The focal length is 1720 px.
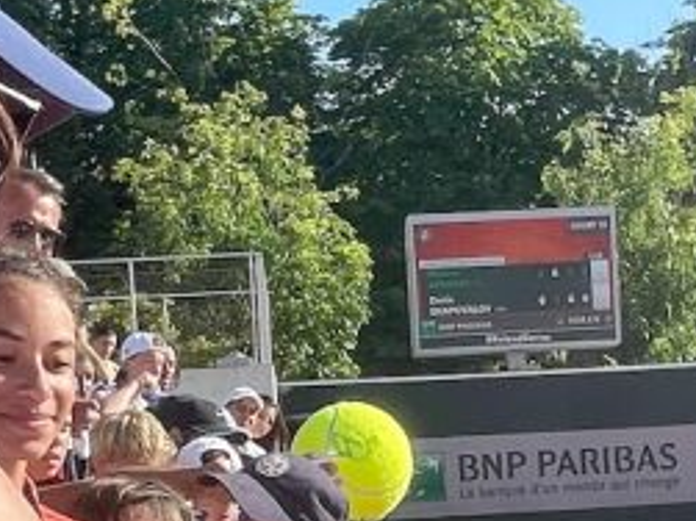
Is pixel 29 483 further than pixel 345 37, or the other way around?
pixel 345 37

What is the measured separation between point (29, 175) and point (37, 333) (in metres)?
1.07

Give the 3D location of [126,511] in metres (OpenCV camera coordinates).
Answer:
(-0.54, 0.61, 4.21)

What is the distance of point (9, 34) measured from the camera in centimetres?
125

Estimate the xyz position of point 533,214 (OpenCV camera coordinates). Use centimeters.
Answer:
(282, -69, 2594)

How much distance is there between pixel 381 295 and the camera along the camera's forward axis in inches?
1443

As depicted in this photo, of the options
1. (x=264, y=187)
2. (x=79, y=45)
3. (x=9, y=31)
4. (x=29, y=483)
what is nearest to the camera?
(x=9, y=31)

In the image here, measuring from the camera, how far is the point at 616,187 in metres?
32.3

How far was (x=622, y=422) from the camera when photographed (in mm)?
18830

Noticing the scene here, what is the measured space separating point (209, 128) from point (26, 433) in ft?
88.5

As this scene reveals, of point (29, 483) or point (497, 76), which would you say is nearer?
point (29, 483)

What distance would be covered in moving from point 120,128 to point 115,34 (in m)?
2.65

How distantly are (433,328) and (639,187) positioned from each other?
303 inches

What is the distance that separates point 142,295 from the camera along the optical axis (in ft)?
76.3

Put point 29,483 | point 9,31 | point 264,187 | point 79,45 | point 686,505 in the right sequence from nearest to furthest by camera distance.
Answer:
1. point 9,31
2. point 29,483
3. point 686,505
4. point 264,187
5. point 79,45

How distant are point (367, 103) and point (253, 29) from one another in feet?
10.2

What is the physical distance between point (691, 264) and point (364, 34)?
40.0ft

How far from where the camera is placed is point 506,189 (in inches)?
1550

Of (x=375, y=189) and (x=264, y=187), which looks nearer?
(x=264, y=187)

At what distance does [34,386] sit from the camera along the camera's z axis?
329 cm

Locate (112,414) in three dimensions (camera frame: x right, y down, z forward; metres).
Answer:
(-0.88, 0.58, 6.46)

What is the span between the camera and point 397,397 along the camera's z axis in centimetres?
1878

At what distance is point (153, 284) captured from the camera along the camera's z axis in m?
26.2
